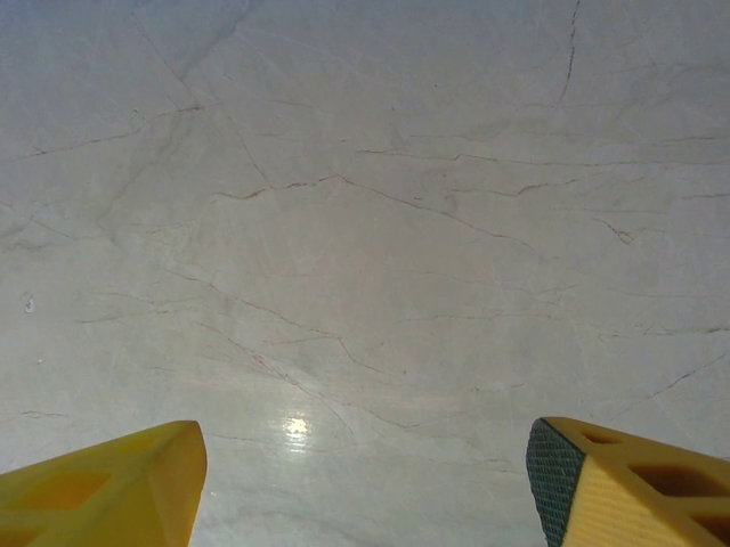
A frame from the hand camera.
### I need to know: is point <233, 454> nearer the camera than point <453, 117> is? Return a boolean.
False

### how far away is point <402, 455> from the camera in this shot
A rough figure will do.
25 centimeters

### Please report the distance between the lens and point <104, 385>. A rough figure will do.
27 centimeters

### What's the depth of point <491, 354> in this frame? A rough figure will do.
23 centimeters

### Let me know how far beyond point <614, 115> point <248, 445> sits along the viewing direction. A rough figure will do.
6 centimeters

